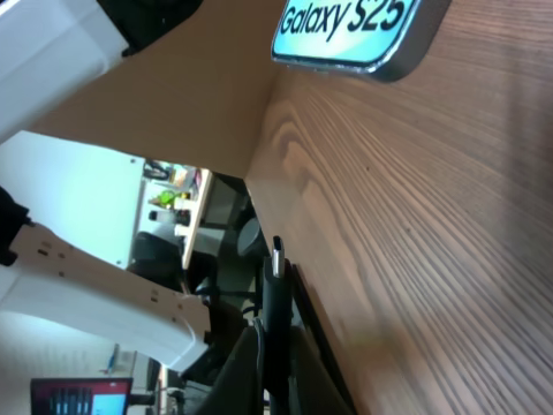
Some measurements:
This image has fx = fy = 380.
Question: From the camera's point of view, which is nearer: the surface at <419, 93> or the surface at <478, 310>?
Answer: the surface at <478, 310>

Question: Which is closer: the surface at <197, 249>, the surface at <451, 72>?
Answer: the surface at <451, 72>

Question: How much depth separates the surface at <96, 47> from the surface at <51, 198>?
Answer: roughly 86.7in

Question: Along the viewing direction, how far away is the surface at <424, 175>?
Answer: roughly 13.4in

Question: Find the real distance, not the image one, between the surface at <451, 72> and the surface at <96, 47>.
Answer: roughly 11.2in

Question: Distance of the surface at <419, 93> relative to the surface at <478, 310>?
Answer: roughly 8.2in

Question: How far do you reckon the surface at <51, 198> is from the surface at <424, 175>?
Answer: roughly 103.0in

